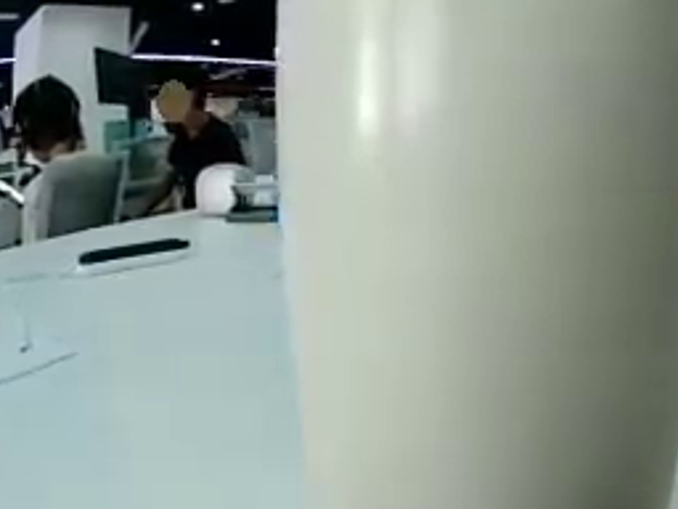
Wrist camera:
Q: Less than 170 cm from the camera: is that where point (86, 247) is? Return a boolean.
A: true
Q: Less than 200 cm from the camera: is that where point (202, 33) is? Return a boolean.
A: false
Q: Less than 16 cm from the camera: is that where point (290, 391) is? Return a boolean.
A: false
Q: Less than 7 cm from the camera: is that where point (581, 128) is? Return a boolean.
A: true
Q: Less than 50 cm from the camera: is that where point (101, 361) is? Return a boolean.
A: true
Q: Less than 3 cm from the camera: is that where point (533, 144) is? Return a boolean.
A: false
